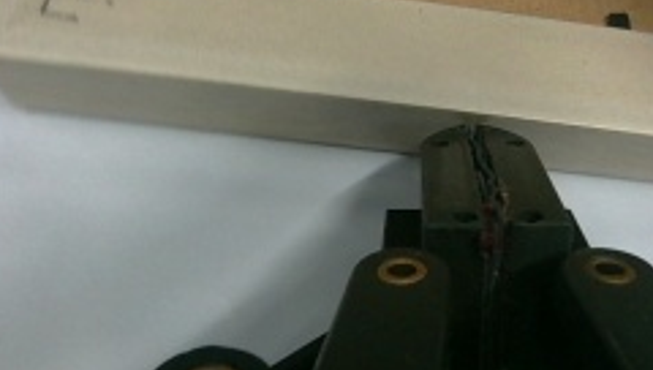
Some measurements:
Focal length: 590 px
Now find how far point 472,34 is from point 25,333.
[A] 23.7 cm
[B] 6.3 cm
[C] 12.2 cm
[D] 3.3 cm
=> [C] 12.2 cm
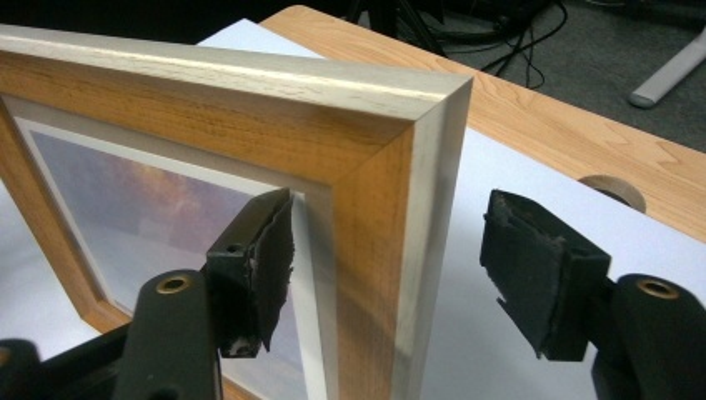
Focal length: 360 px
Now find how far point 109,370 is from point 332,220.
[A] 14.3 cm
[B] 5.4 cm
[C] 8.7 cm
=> [B] 5.4 cm
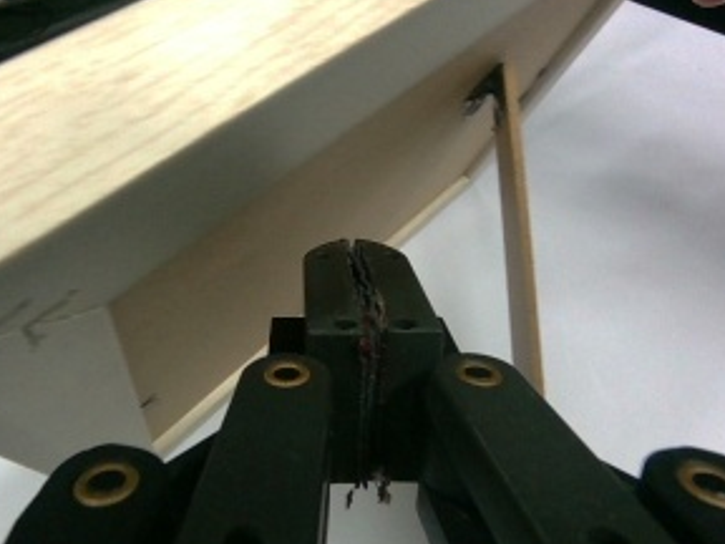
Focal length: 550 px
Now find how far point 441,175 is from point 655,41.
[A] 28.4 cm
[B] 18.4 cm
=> [A] 28.4 cm
